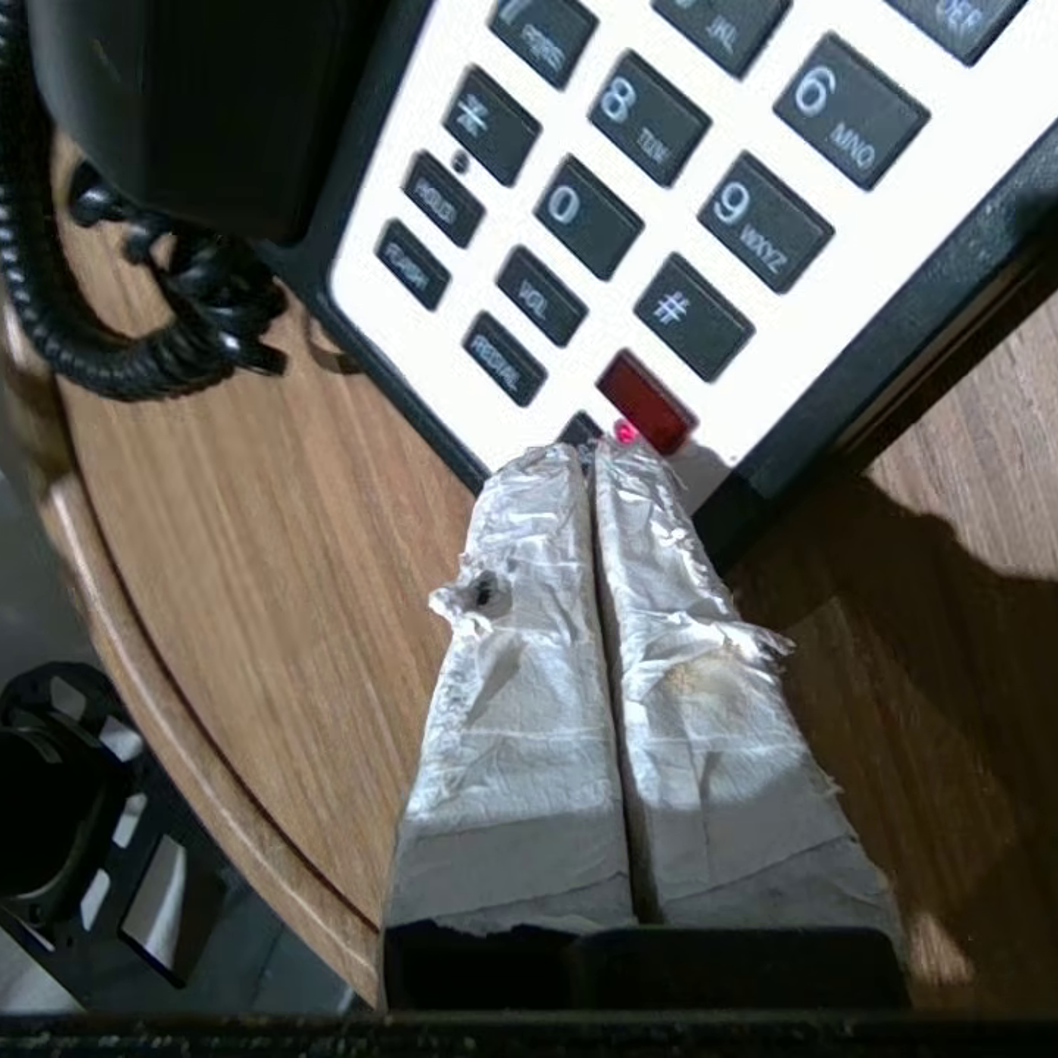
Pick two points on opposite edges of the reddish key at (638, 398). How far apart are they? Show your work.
True span ~ 1.5 cm
Edges: (607, 367), (683, 443)
Apparent span = sqrt((683 - 607)**2 + (443 - 367)**2) = 107 px
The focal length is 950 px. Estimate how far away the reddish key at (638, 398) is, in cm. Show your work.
Distance = focal length * true span / apparent span = 950 * 1.5 / 107 = 13.3 cm
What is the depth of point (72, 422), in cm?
26.6
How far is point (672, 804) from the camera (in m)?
0.077
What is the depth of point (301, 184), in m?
0.148
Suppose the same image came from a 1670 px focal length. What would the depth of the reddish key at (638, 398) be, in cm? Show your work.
Distance = focal length * true span / apparent span = 1670 * 1.5 / 107 = 23.4 cm
